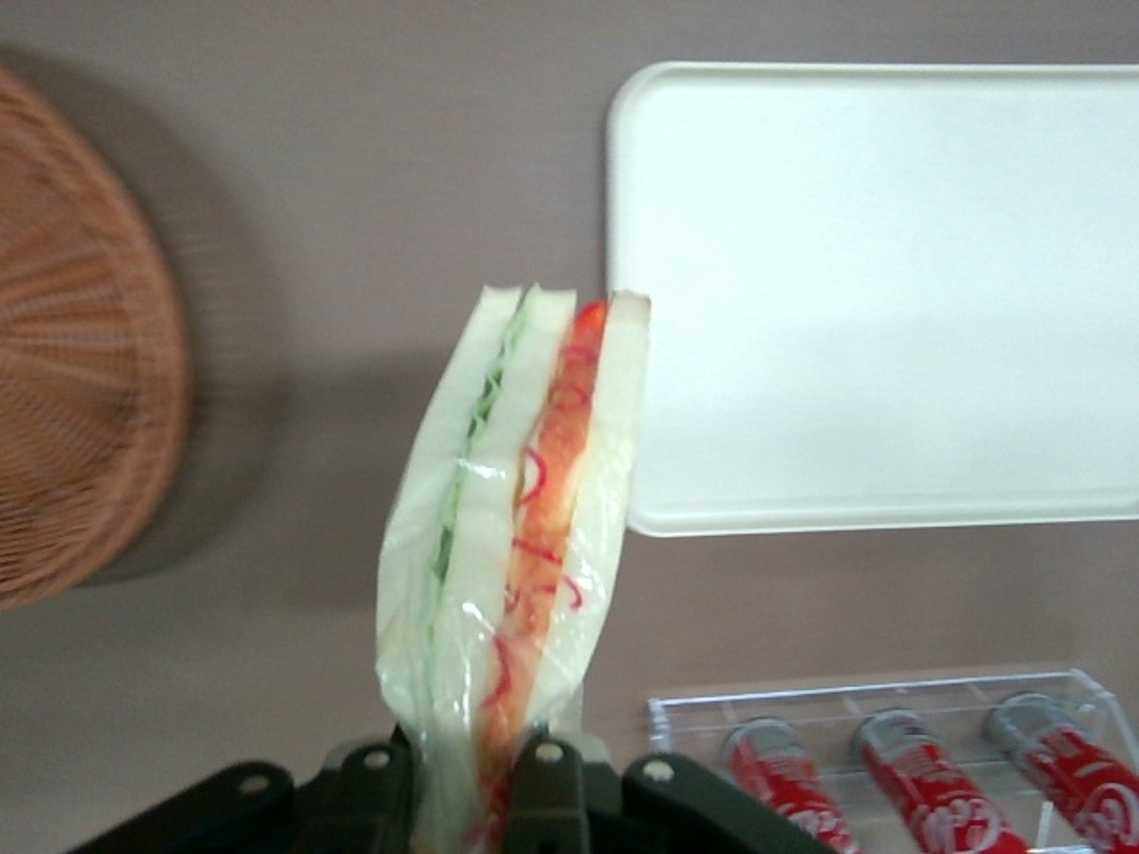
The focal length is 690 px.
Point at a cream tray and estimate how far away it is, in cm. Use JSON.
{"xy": [872, 285], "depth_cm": 40.6}
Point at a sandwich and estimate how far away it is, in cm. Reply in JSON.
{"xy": [518, 552], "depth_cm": 13.5}
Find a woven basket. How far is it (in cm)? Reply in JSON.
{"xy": [79, 354], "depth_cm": 37.8}
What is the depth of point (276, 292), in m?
0.388
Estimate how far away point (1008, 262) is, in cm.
40.8
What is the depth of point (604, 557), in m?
0.141
